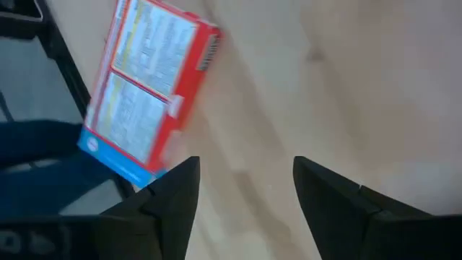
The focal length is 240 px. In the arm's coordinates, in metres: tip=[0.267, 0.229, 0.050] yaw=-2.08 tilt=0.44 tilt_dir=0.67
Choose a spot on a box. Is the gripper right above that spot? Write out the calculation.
Box: pixel (148, 86)
Where the gripper would land: (279, 142)
Offset right in the image ≈ -0.092 m
Offset up in the image ≈ 0.037 m
Image right, in the arm's axes = (cos(yaw), sin(yaw)) = (cos(-2.08), sin(-2.08)) = (-0.487, -0.873)
Image up, in the arm's axes = (-sin(yaw), cos(yaw)) = (0.873, -0.487)
Move = offset right × image right + offset up × image up = -0.092 × (-0.487, -0.873) + 0.037 × (0.873, -0.487) = (0.077, 0.062) m
Target = tip + move = (0.267, 0.229) + (0.077, 0.062) = (0.344, 0.291) m
Length of the move = √(0.077² + 0.062²) = 0.099 m
Lined up (within 0.02 m)? 0.099 ≥ 0.02, so no
